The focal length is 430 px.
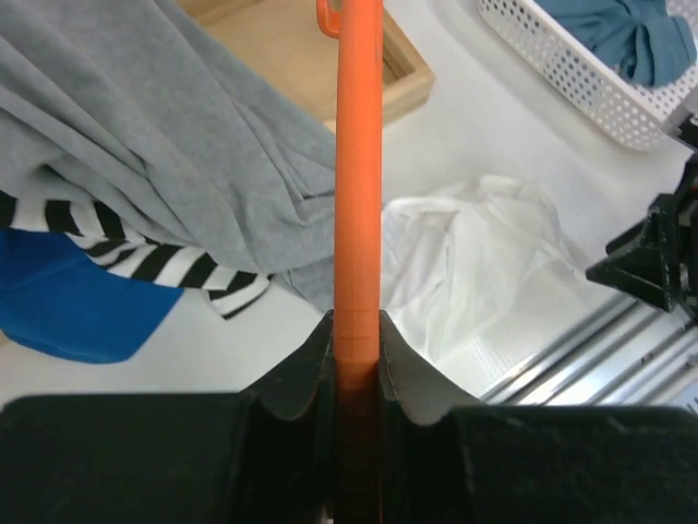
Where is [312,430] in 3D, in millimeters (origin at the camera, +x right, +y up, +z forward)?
(-6, -24, 60)

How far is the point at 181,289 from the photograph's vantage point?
1.428 feet

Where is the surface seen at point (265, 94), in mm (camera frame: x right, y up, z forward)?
(-85, 160, 404)

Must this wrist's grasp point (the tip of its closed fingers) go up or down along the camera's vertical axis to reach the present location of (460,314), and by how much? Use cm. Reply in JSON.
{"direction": "down", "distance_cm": 3.3}

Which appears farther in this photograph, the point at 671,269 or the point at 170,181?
the point at 671,269

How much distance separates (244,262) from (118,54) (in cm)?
17.2

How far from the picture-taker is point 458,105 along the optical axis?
20.06 inches

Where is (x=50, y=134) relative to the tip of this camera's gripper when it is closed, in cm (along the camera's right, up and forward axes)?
(-14.5, 8.0, 5.1)

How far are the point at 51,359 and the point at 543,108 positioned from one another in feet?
2.006

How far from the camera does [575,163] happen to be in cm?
50.1

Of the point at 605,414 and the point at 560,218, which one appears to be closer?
the point at 605,414

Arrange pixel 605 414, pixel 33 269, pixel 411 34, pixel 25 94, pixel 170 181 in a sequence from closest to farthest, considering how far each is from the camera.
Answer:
pixel 605 414, pixel 25 94, pixel 170 181, pixel 33 269, pixel 411 34

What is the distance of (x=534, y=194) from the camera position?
454mm

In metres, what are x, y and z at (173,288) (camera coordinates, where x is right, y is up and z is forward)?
(-0.182, -0.026, 0.427)

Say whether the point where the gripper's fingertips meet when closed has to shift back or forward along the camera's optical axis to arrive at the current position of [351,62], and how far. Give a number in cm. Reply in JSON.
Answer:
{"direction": "back", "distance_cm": 4.1}

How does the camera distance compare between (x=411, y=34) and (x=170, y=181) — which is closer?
(x=170, y=181)

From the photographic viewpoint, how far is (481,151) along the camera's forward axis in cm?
49.8

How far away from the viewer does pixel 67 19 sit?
0.245 m

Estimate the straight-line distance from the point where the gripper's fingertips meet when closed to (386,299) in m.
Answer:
0.252

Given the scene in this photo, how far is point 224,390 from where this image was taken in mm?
423

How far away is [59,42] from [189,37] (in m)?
0.169

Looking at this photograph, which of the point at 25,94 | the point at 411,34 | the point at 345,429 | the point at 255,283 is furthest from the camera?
the point at 411,34

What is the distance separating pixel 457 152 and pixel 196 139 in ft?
0.958

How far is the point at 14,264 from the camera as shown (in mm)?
302

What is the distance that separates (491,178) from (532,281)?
121mm

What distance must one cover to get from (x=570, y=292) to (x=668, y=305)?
127 mm

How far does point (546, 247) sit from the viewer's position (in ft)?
1.515
